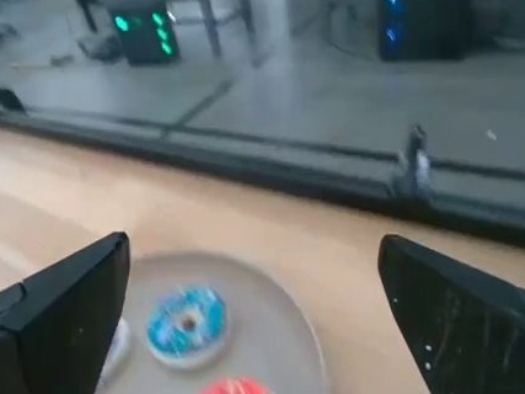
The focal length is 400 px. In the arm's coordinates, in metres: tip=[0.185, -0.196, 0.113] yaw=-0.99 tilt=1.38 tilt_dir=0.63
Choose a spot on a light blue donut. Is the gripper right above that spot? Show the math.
Light blue donut: at (194, 303)
Going straight down, the gripper lands: below the picture
Gap right in the picture ~ -0.050 m
Gap up in the picture ~ 0.083 m
Picture right, in the arm's axes = (cos(yaw), sin(yaw)) = (cos(-0.99), sin(-0.99)) = (0.549, -0.836)
Picture up, in the arm's axes = (-sin(yaw), cos(yaw)) = (0.836, 0.549)
Move = gap right * picture right + gap up * picture up = -0.050 * (0.549, -0.836) + 0.083 * (0.836, 0.549) = (0.042, 0.087) m
Goal = tip + move = (0.185, -0.196) + (0.042, 0.087) = (0.227, -0.109) m
Length of the move = sqrt(0.042**2 + 0.087**2) = 0.097 m
Lined up (within 0.02 m)? 0.097 >= 0.02, so no
